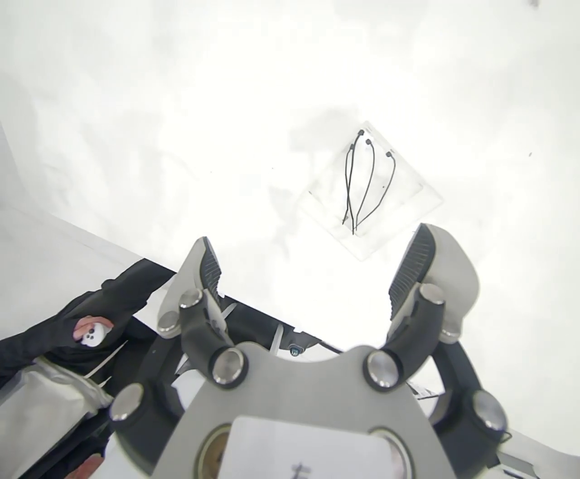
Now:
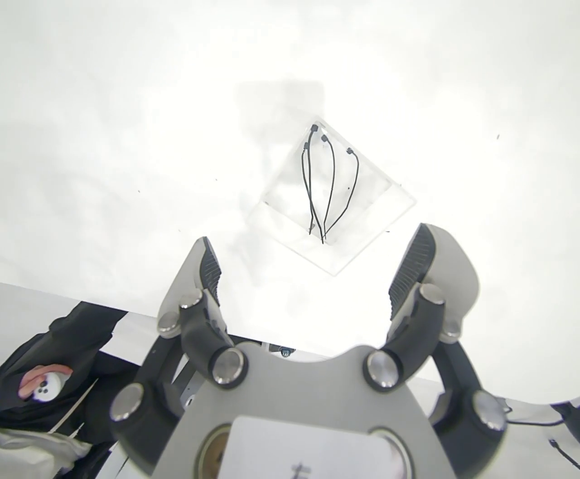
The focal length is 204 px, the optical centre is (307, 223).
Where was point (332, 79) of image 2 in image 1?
[382, 93]
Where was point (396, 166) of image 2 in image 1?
[429, 170]
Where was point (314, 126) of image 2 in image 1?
[361, 131]
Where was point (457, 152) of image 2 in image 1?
[489, 163]
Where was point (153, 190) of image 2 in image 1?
[220, 173]
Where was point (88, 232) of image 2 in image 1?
[162, 203]
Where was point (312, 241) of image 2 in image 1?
[344, 231]
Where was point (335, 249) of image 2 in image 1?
[365, 240]
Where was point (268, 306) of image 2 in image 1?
[294, 287]
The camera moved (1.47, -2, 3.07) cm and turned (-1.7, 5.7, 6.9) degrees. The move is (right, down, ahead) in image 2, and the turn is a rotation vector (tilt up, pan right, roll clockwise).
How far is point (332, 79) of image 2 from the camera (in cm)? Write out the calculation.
In image 1: (382, 93)
Lens distortion: small
Without the rotation = (382, 93) rotated by (1.7, -5.7, -6.9) degrees = (345, 81)
Parallax in x = 345 - 332 = 13 px
Pixels from centre = 345 - 307 = 38 px
Depth = (focal length * move right - pixels from centre * move ahead) / parallax = (204 * 1.47 - 38 * 3.07) / 13 = (299.88 - 116.66) / 13 = 183.22 / 13 = 14.1 cm
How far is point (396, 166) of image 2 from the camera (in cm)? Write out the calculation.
In image 1: (429, 170)
Lens distortion: small
Without the rotation = (429, 170) rotated by (1.7, -5.7, -6.9) degrees = (397, 154)
Parallax in y = 154 - 166 = -12 px
Pixels from centre = 154 - 223 = -69 px
Depth = (focal length * move down - pixels from centre * move ahead) / parallax = (204 * (-2) - (-69) * 3.07) / (-12) = (-408 - (-211.83)) / (-12) = -196.17 / (-12) = 16.3 cm
